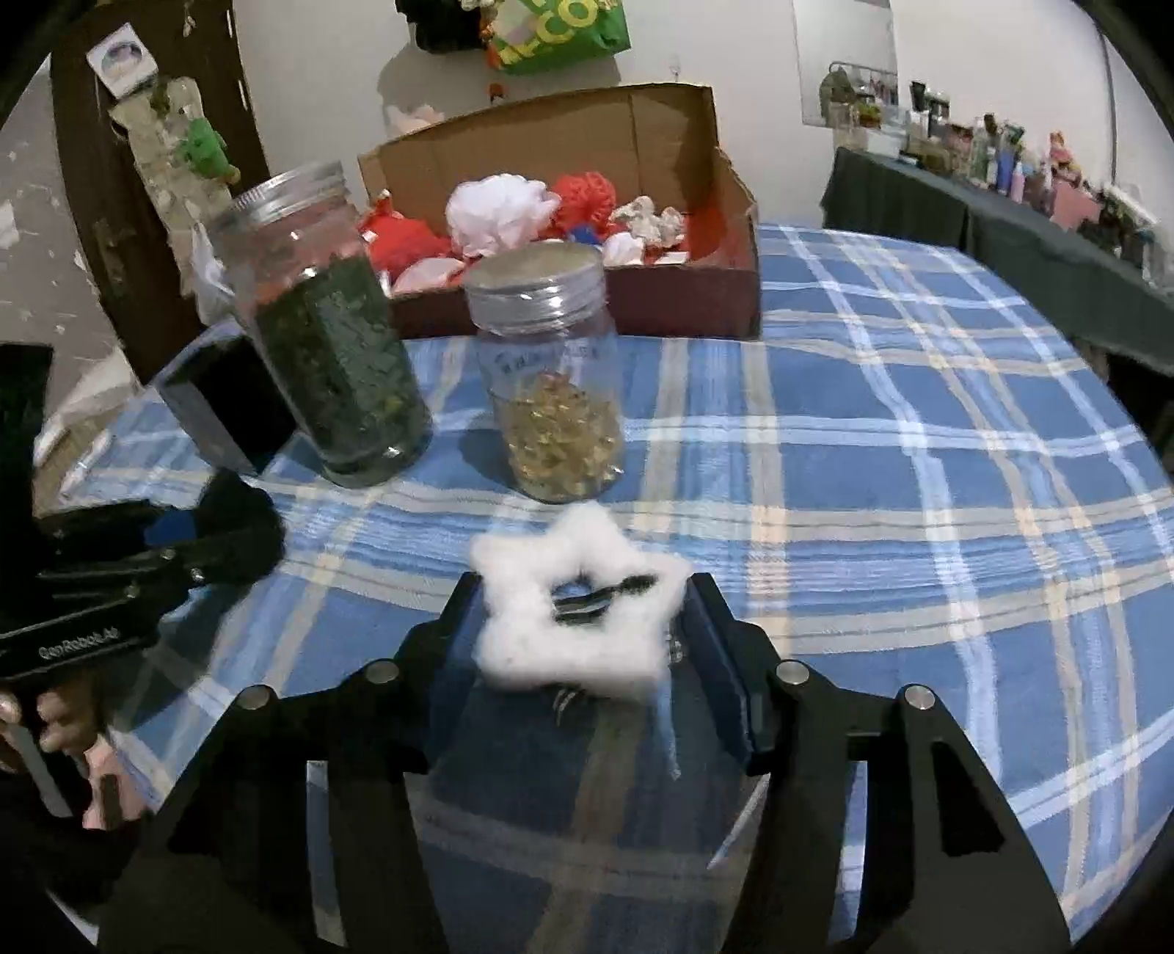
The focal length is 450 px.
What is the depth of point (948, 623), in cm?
9.5
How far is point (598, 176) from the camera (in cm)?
33.7
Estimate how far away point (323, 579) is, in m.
0.143
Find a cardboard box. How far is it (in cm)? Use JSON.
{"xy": [650, 137], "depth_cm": 33.8}
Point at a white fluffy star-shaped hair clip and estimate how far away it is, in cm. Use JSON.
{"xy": [617, 654], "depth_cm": 9.8}
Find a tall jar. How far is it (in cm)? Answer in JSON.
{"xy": [312, 306], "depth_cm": 12.6}
